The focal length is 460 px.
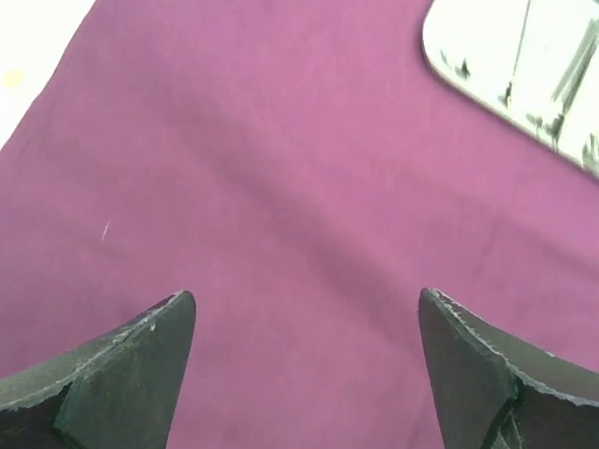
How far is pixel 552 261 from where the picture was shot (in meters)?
0.32

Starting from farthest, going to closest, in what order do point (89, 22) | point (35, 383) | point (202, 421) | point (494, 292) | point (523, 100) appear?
point (523, 100), point (494, 292), point (89, 22), point (202, 421), point (35, 383)

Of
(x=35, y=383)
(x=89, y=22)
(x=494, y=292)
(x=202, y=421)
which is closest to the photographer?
(x=35, y=383)

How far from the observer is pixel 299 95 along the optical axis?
1.001ft

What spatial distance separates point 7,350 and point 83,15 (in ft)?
0.67

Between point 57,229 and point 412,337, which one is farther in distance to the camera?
point 412,337

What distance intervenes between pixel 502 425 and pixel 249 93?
10.26 inches

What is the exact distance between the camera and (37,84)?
0.28m

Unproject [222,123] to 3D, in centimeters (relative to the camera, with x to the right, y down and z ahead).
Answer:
(-4.9, -6.5, 29.4)

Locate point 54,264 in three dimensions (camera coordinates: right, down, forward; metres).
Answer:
(-0.139, 0.023, 0.267)

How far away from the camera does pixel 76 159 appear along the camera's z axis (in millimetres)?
277

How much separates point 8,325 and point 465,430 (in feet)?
0.83

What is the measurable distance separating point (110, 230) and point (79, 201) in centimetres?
2.4

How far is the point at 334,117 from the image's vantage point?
30.7cm

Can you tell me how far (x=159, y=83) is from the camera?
11.47 inches

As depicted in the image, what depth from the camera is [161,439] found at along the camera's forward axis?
120 millimetres

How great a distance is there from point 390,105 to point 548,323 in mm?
193

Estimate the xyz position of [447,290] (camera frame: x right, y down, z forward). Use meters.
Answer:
(0.101, 0.045, 0.304)

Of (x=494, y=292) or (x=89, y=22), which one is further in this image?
(x=494, y=292)

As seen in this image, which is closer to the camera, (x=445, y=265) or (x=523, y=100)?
(x=445, y=265)

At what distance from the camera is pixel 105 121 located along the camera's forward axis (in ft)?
0.93

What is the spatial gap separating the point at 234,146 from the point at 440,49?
16.6 cm

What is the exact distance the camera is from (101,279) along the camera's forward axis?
270mm
